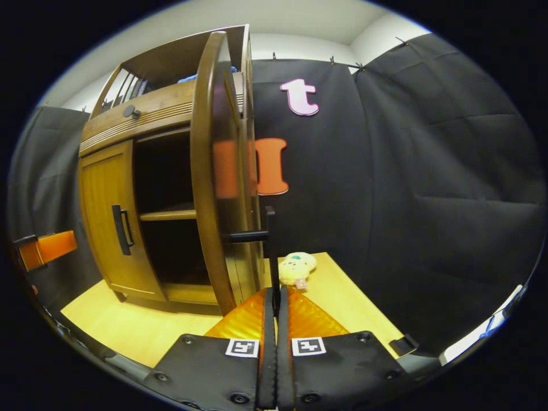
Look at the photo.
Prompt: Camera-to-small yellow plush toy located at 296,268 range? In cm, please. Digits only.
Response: 71.6

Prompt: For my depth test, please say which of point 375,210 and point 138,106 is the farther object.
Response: point 375,210

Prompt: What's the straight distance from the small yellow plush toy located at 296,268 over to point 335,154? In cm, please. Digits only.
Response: 73.6

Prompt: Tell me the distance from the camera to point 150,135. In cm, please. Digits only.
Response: 35.6

